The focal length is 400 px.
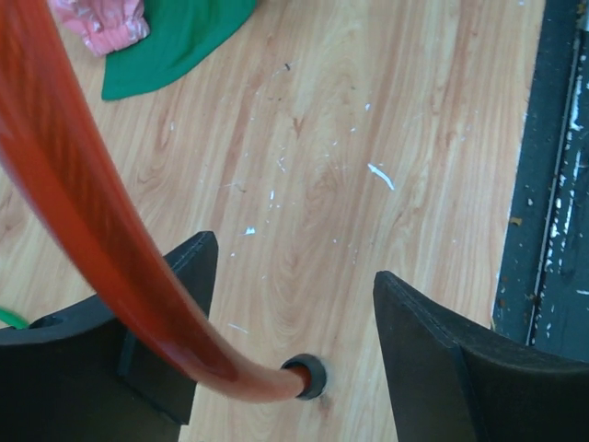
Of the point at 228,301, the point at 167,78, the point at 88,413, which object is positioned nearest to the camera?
the point at 88,413

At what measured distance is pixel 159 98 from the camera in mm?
462

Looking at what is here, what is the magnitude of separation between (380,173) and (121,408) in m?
0.319

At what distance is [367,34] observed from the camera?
1.318 feet

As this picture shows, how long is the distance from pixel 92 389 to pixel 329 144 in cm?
34.3

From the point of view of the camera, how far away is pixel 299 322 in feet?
1.183

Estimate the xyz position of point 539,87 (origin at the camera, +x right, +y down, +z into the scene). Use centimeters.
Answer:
(21.3, -11.6, 34.5)

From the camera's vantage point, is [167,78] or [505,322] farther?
[167,78]

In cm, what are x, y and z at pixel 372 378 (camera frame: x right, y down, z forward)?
(6.5, 13.2, 33.3)

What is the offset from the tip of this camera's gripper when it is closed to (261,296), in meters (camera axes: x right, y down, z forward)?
(-0.029, 0.052, 0.227)

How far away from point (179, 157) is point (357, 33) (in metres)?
0.228

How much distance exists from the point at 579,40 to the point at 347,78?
7.94 inches

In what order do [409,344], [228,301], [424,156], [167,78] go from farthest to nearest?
[167,78], [228,301], [424,156], [409,344]

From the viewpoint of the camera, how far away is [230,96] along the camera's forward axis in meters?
0.434

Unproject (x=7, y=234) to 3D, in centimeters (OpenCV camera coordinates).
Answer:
(-35.8, 1.7, 48.7)

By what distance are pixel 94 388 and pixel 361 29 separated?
41.7 cm

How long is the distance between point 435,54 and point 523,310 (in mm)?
241

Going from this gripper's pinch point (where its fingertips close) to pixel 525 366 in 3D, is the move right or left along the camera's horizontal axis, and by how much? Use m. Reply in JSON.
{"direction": "right", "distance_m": 0.037}

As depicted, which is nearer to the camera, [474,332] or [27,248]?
[474,332]

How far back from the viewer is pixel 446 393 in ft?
0.259

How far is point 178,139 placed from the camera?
0.442 metres

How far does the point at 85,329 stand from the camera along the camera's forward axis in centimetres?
6.9

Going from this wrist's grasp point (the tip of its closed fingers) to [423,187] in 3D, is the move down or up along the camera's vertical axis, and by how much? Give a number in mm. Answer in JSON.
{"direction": "up", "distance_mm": 50}

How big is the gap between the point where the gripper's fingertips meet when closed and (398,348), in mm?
52

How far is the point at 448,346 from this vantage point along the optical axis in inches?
3.11

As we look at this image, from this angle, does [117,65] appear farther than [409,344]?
Yes

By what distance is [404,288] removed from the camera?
0.392 feet
